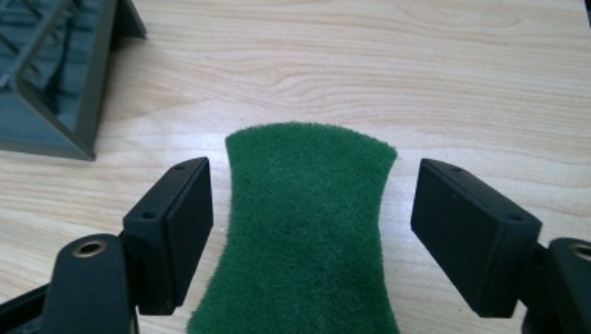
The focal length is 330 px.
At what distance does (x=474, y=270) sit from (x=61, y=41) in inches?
8.13

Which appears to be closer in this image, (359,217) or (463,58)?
(359,217)

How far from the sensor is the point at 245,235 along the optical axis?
0.126 m

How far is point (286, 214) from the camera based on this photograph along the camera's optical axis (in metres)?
0.129

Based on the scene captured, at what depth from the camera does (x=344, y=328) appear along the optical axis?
3.97 inches

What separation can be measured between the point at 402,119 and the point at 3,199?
8.48 inches

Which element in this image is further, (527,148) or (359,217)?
(527,148)

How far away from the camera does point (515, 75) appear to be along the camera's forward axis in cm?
19.7

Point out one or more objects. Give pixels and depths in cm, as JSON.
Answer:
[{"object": "green scouring sponge", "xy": [306, 238], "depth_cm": 12.1}]

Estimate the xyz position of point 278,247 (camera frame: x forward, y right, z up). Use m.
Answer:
(0.120, -0.006, -0.029)

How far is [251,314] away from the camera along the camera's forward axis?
125mm

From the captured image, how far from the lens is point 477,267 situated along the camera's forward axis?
7.6 centimetres

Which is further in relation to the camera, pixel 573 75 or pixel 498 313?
pixel 573 75

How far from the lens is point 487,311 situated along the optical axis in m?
0.075

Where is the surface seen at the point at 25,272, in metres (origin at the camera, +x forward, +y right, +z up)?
(0.151, -0.127, -0.050)

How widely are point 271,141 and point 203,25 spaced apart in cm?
11.2

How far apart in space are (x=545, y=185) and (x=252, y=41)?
0.181 meters

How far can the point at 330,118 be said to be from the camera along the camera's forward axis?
0.186 metres
